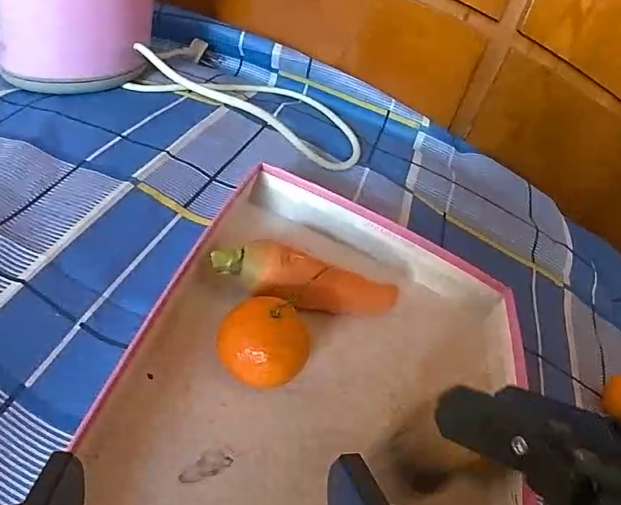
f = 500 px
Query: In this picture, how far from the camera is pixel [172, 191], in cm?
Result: about 30.4 cm
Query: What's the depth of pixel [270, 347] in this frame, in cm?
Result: about 19.8 cm
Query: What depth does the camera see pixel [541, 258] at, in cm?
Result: about 42.6 cm
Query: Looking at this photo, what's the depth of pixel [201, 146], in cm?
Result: about 35.7 cm
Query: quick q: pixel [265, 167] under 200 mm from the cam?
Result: no
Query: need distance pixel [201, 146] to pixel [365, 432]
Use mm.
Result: about 237 mm
